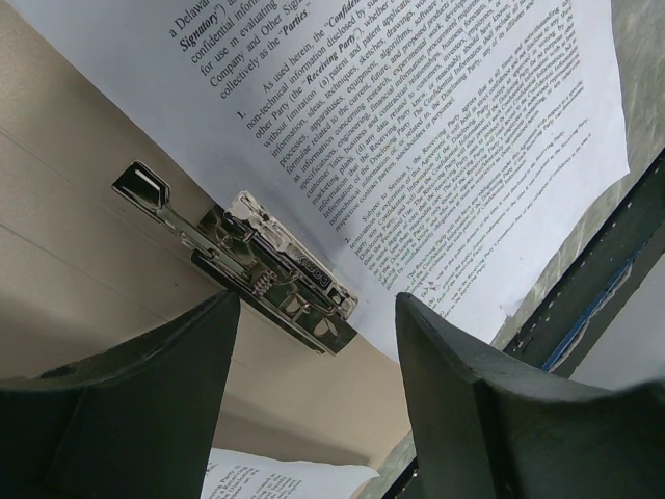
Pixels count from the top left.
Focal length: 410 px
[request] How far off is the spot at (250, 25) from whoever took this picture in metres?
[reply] It's 0.125 meters away.
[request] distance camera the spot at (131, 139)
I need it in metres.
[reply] The depth is 0.120 meters.
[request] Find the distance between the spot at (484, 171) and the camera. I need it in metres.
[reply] Maybe 0.209 meters.
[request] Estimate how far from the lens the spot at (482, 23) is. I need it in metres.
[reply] Roughly 0.173 meters.
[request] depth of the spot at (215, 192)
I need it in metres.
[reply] 0.139 meters or so.
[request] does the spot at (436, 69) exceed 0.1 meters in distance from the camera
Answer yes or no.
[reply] Yes.
